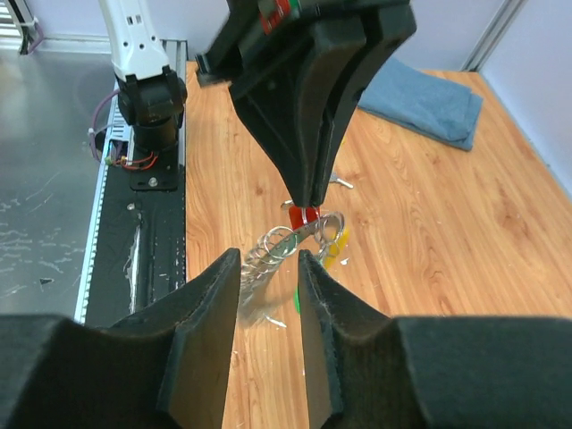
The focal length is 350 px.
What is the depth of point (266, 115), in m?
0.20
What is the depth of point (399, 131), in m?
0.70
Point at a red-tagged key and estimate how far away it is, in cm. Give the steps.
Position in the image: (297, 214)
Edge pixels: (290, 218), (317, 218)
Span in the image = 317 - 290 = 27 px
Real span ≈ 1.9 cm
Distance from the camera = focal length * real span / span in the image = 350 * 1.9 / 27 = 24.6 cm
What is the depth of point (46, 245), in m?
0.46
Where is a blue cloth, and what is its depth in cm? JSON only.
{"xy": [438, 107], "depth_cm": 72.9}
